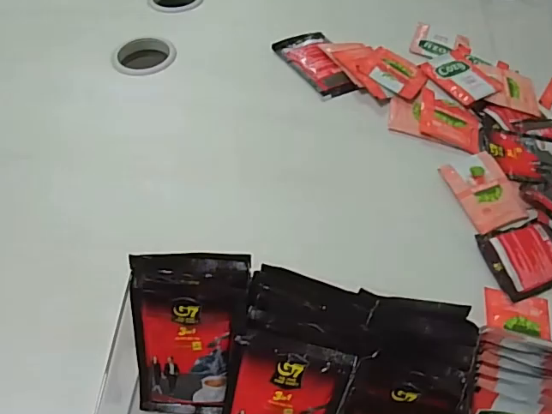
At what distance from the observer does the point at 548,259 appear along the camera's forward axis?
422 millimetres

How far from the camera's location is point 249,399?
29.1 cm

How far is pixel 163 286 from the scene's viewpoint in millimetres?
288

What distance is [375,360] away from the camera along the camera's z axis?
0.893 feet

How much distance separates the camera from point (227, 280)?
0.945ft

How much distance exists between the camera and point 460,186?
456mm

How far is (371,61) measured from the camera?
0.534 meters

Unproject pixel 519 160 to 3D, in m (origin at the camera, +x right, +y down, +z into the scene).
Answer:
(0.237, -0.055, 0.478)

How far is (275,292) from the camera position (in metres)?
0.287

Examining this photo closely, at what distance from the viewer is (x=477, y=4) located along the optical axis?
68.2cm
